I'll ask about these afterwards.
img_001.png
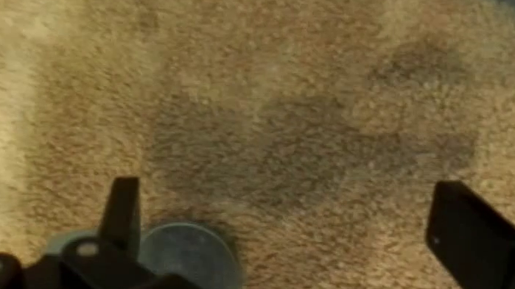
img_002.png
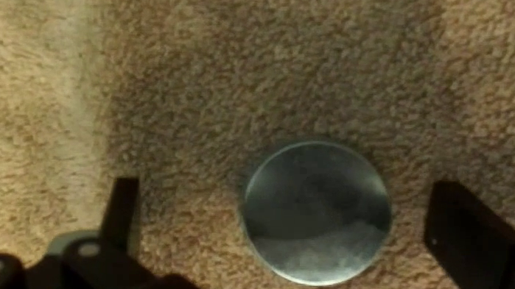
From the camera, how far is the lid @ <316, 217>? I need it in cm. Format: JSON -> {"estimate_cm": 15.9}
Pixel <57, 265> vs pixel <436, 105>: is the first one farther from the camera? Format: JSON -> {"estimate": false}
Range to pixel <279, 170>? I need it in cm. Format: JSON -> {"estimate_cm": 15.8}
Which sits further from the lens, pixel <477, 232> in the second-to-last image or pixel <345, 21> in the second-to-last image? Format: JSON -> {"estimate": "pixel <345, 21> in the second-to-last image"}
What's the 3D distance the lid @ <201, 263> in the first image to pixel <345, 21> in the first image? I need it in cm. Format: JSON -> {"estimate_cm": 10.8}
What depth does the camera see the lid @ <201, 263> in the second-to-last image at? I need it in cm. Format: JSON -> {"estimate_cm": 18.7}
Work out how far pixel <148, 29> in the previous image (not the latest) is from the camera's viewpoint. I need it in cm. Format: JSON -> {"estimate_cm": 20.7}
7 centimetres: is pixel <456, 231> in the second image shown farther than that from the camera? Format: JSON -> {"estimate": true}
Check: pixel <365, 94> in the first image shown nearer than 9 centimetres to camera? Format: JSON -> {"estimate": false}
